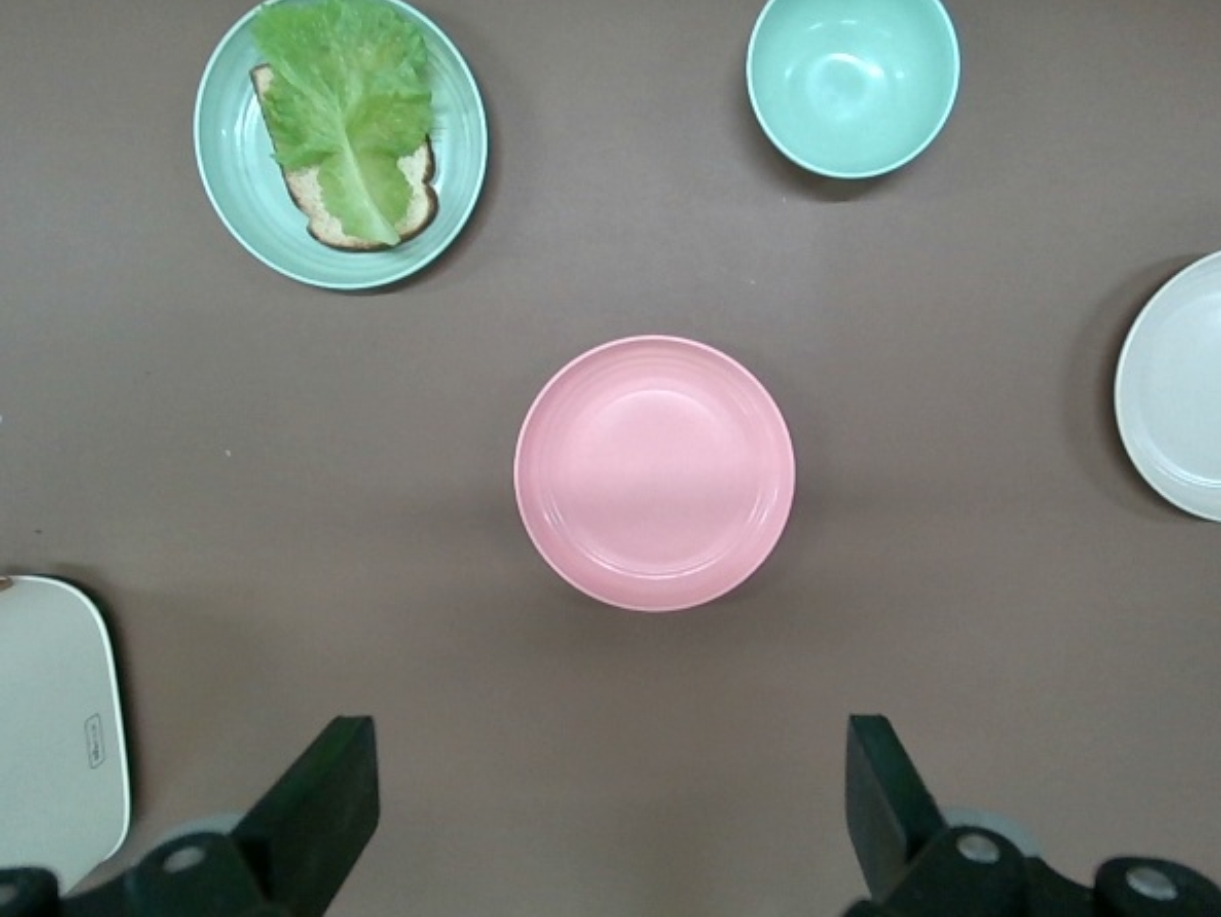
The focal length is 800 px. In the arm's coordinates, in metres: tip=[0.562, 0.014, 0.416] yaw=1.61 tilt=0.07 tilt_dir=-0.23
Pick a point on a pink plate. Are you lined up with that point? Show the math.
Pink plate: at (654, 459)
Where the gripper would land: (661, 428)
Error right in the image ≈ -0.005 m
Error up in the image ≈ -0.023 m
Image right, in the arm's axes = (cos(yaw), sin(yaw)) = (cos(1.61), sin(1.61)) = (-0.039, 0.999)
Image up, in the arm's axes = (-sin(yaw), cos(yaw)) = (-0.999, -0.039)
Move = error right × image right + error up × image up = -0.005 × (-0.039, 0.999) + (-0.023) × (-0.999, -0.039) = (0.023, -0.004) m
New position = tip + move = (0.562, 0.014) + (0.023, -0.004) = (0.585, 0.010) m
Length of the move = √(0.023² + (-0.004)²) = 0.023 m
Lined up (within 0.02 m)? 0.023 ≥ 0.02, so no
